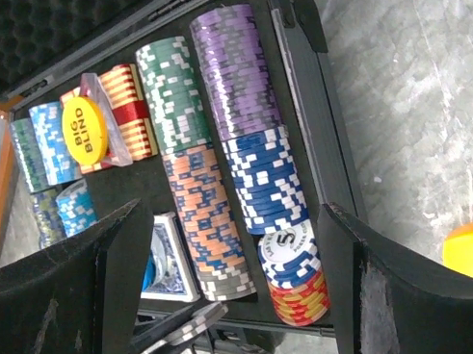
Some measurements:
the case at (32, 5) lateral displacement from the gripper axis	163 mm left
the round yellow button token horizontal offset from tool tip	113 mm left
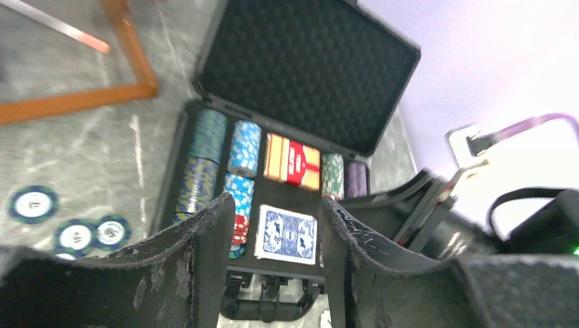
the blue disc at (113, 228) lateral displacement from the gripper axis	197 mm left
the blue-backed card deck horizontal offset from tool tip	2 mm right
